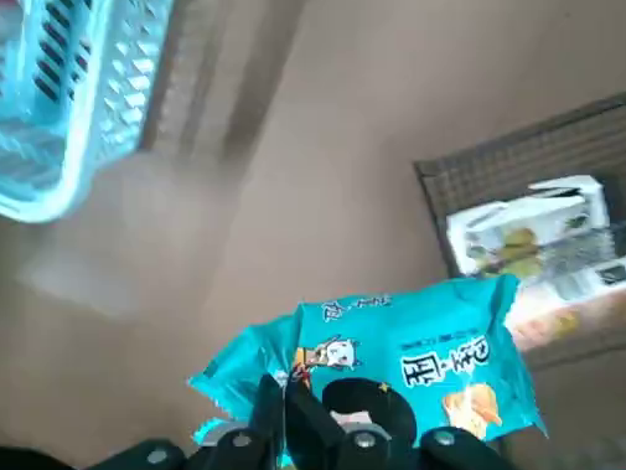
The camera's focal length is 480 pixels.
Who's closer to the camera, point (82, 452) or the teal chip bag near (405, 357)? Comparing point (82, 452) and the teal chip bag near (405, 357), the smaller distance from the camera belongs to the teal chip bag near (405, 357).
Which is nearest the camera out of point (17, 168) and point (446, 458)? Of the two, point (17, 168) and point (446, 458), the one nearest the camera is point (446, 458).
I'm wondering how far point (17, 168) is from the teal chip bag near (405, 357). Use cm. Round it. The Euclidean distance from the teal chip bag near (405, 357) to point (17, 168) measures 49 centimeters.
